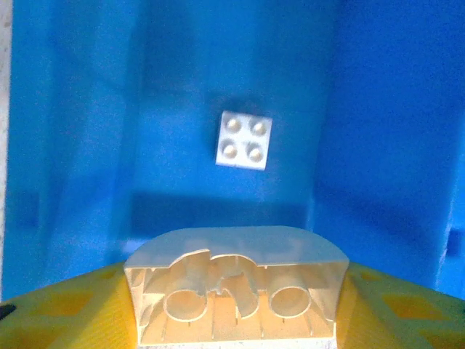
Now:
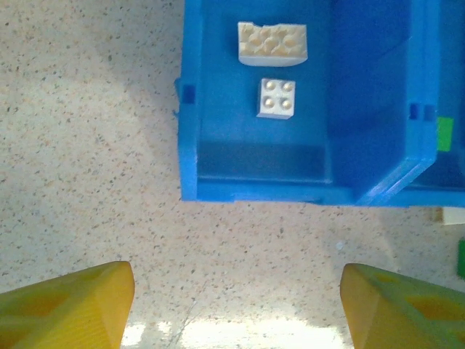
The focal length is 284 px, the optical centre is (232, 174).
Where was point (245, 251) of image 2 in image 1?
hidden
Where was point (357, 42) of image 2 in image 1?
[369, 67]
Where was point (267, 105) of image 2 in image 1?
[224, 150]
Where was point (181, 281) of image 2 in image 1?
out of view
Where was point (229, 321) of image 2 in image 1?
out of view
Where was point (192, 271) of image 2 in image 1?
out of view
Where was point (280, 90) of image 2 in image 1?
[246, 129]
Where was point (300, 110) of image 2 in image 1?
[276, 153]
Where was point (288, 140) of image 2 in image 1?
[255, 194]
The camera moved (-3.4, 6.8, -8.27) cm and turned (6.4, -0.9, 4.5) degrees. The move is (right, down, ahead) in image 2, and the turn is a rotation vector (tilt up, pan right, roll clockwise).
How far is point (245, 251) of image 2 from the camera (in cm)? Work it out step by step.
Same point in image 1: hidden, so can't triangulate
Estimated depth ≈ 27.8 cm
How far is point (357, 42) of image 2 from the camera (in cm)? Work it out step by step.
Same point in image 1: (369, 67)
Lens distortion: small
With the camera's turn undone = (369, 67) rotated by (-6.4, 0.9, -4.5) degrees = (362, 91)
Parallax in y = 91 - 42 = 49 px
Pixels from centre = 91 - 174 = -83 px
Depth = (focal length × move down - pixels from centre × move ahead) / parallax = (284 × 6.8 - (-83) × (-8.27)) / 49 = (1931.2 - 686.41) / 49 = 1244.79 / 49 = 25.4 cm
